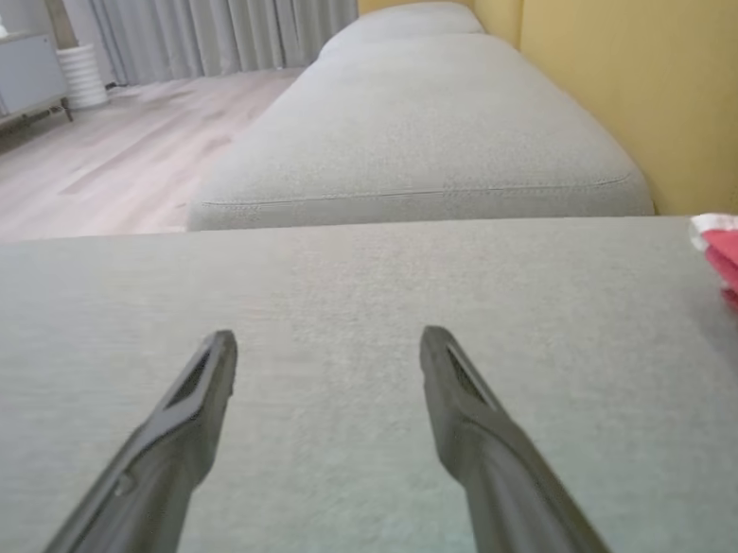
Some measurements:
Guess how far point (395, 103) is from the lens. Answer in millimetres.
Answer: 739mm
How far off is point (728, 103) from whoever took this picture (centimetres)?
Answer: 48cm
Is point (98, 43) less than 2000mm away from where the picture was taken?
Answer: no
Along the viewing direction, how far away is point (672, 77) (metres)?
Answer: 0.56m
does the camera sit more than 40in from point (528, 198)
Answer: no
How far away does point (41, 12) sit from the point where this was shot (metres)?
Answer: 2.86m
